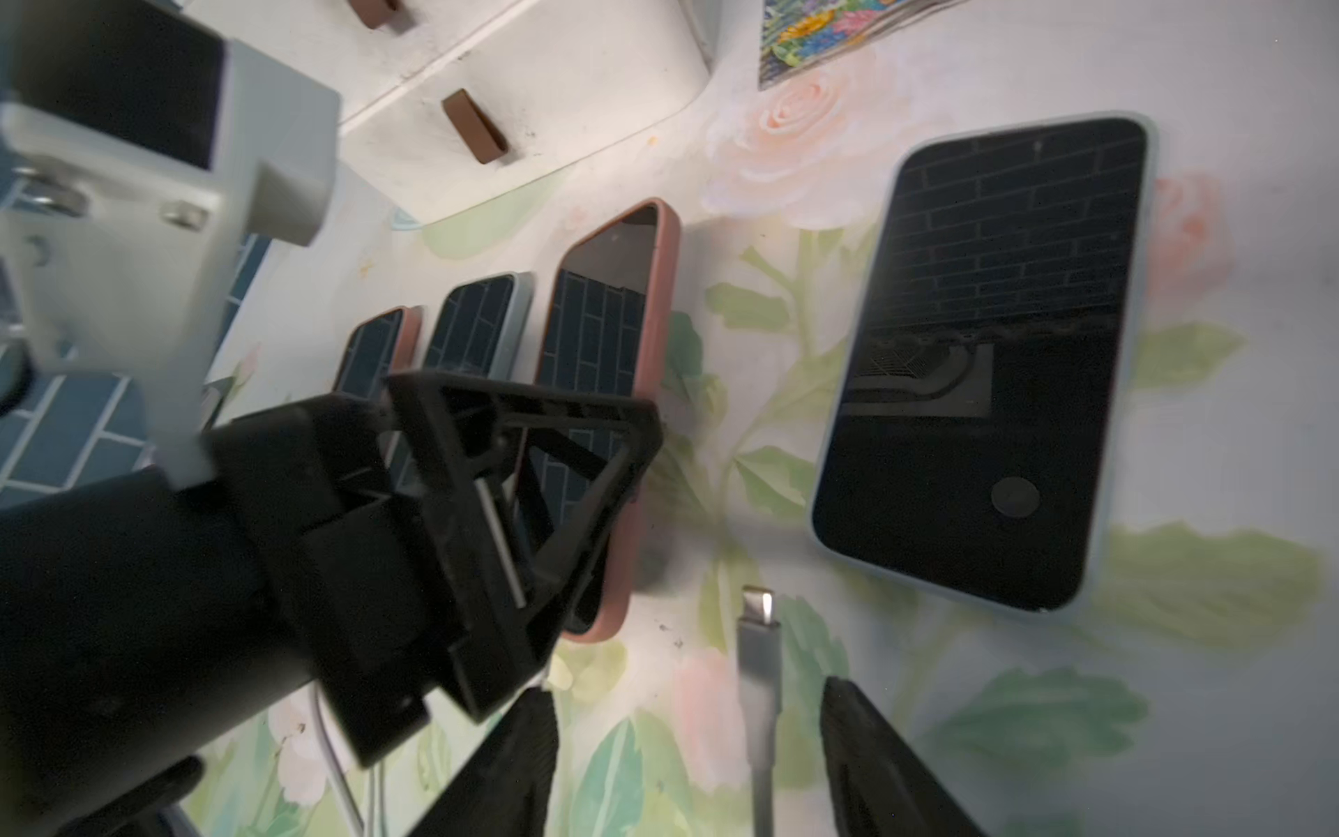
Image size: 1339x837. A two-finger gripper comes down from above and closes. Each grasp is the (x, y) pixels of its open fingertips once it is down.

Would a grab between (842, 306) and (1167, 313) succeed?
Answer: Yes

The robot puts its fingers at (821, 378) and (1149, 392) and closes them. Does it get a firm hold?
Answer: Yes

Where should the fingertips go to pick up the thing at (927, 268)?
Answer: [[835, 333], [1167, 310]]

